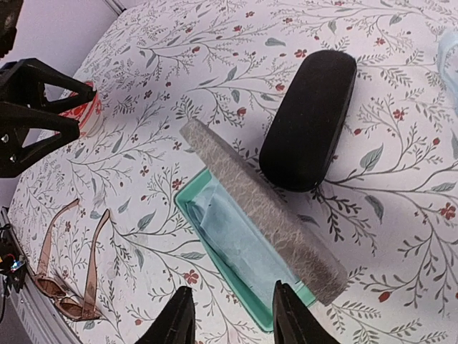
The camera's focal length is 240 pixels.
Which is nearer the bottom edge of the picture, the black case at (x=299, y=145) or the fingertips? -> the fingertips
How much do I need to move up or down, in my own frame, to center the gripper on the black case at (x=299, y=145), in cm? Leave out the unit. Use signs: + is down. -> -2.3
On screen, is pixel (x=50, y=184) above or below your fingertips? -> above
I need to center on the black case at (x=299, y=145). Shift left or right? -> right
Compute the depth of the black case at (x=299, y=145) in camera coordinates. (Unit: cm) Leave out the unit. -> 19.4
